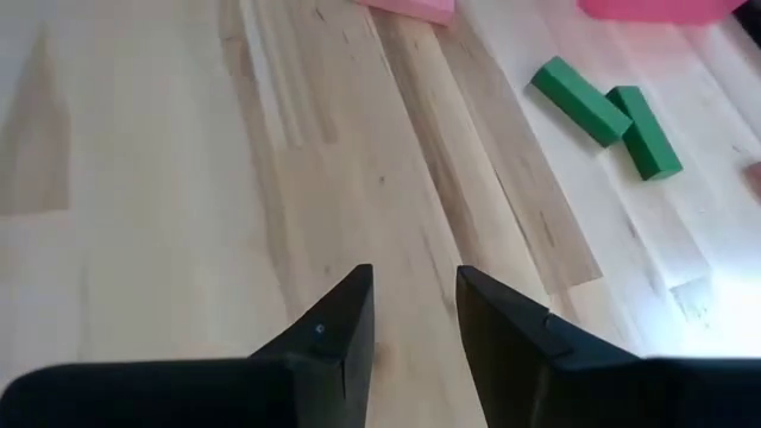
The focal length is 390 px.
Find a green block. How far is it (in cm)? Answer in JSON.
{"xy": [559, 81], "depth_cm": 27.5}
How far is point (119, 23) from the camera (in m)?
0.222
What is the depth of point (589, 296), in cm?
22.6
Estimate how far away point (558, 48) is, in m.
0.314
